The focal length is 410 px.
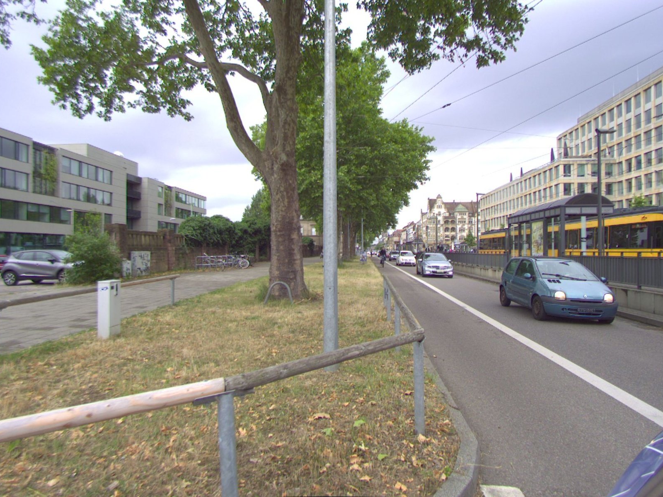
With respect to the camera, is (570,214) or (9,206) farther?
(9,206)

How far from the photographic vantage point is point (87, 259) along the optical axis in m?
16.0

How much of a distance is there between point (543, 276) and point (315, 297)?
5675 mm

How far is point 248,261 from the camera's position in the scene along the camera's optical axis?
30121 mm

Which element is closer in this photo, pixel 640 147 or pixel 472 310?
pixel 472 310

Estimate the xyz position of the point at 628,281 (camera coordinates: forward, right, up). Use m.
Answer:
(11.12, 7.97, -0.85)

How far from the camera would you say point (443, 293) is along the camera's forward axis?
47.9ft

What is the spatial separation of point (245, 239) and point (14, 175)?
37.4 meters

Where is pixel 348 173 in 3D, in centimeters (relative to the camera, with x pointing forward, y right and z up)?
(2935, 122, 518)

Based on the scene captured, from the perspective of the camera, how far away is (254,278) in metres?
19.5

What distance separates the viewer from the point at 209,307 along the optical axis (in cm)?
983

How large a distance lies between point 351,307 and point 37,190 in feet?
208

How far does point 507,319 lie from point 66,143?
278 ft

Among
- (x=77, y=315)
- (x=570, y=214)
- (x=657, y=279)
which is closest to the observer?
(x=77, y=315)

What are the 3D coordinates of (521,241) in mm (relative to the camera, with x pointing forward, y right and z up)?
(18958, 8750, 297)

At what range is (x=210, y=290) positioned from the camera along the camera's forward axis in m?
14.3

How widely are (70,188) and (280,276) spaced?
70.9m

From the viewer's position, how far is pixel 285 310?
367 inches

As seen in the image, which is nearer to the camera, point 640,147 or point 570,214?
point 570,214

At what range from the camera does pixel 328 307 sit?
972cm

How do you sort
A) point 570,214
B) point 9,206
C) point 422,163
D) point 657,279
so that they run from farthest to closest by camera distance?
point 9,206, point 422,163, point 570,214, point 657,279

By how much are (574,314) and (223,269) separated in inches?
825

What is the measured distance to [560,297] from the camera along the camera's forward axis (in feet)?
29.7
